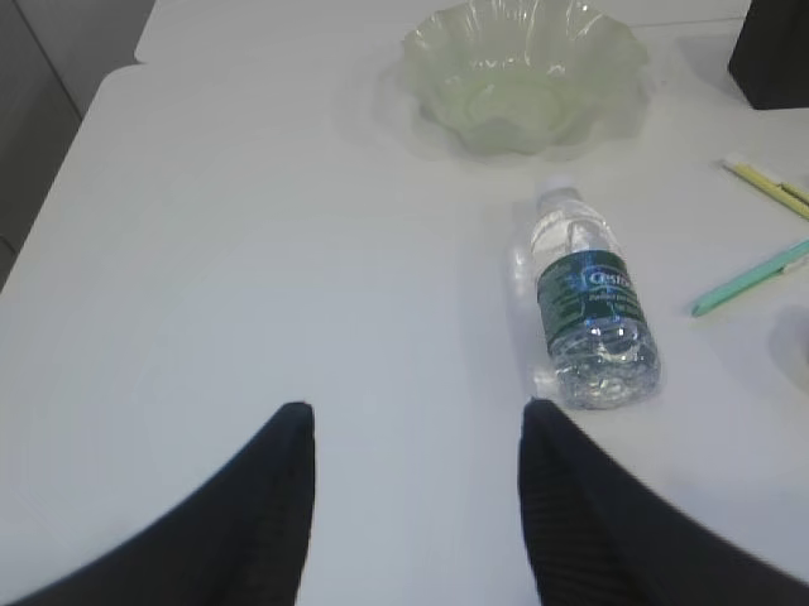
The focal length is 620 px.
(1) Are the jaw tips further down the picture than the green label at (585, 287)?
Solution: Yes.
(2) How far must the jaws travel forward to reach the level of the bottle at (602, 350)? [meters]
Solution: Looks like 0.218 meters.
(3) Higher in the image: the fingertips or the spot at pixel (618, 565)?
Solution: The fingertips are higher in the image.
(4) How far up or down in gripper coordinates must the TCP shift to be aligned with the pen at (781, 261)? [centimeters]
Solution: The up/down move of the end effector in its own frame that lines it up with the pen at (781, 261) is 7.3 centimeters down.
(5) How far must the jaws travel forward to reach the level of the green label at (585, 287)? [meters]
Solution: Looks like 0.253 meters.
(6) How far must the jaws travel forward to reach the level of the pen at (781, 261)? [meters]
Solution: Looks like 0.319 meters.
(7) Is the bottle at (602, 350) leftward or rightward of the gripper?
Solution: Hmm, right.
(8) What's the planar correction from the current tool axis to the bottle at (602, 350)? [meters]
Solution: Move the gripper 0.109 meters right and 0.091 meters down.
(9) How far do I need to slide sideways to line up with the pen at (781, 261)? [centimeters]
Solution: I'd say 26.1 centimeters right.
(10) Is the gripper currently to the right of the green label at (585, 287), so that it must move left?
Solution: No.
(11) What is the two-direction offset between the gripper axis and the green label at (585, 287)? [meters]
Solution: It's 0.106 meters right and 0.066 meters down.
